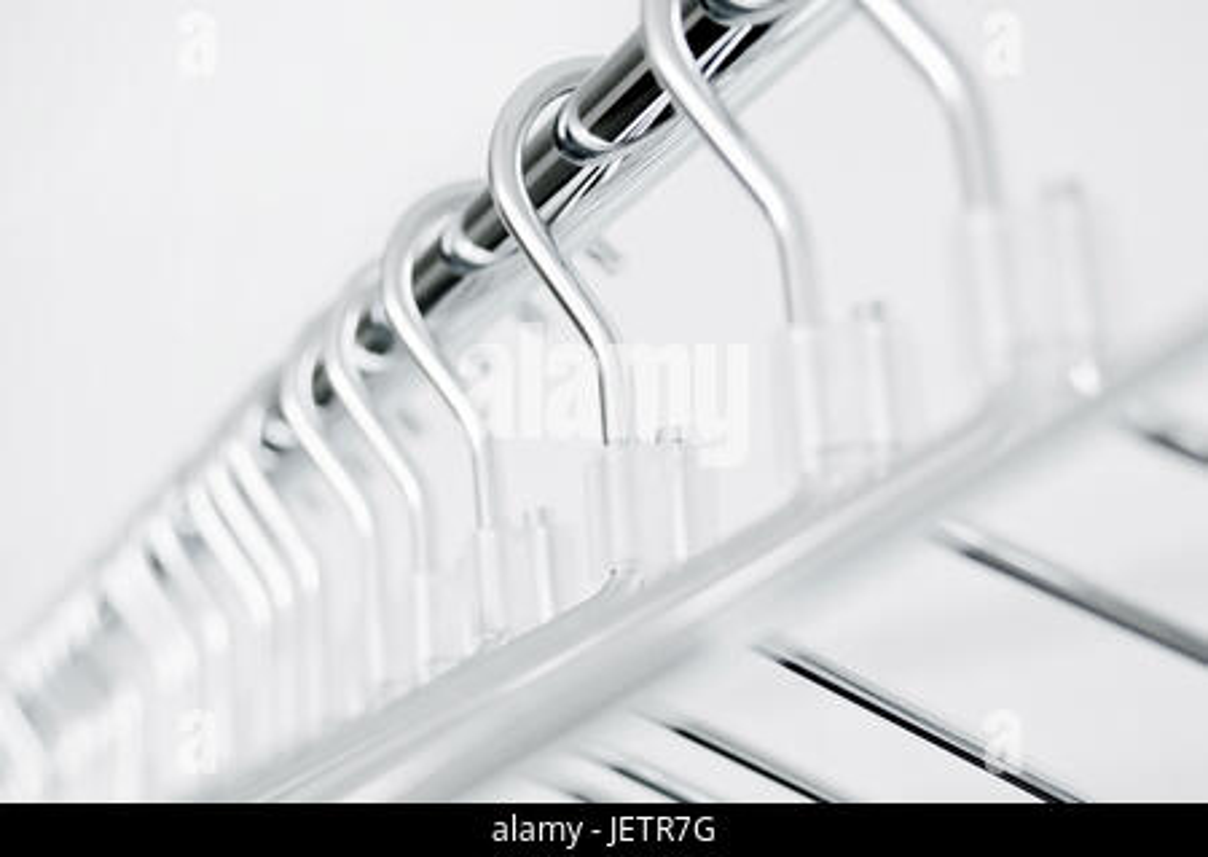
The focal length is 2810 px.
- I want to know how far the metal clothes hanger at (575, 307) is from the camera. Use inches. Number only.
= 23
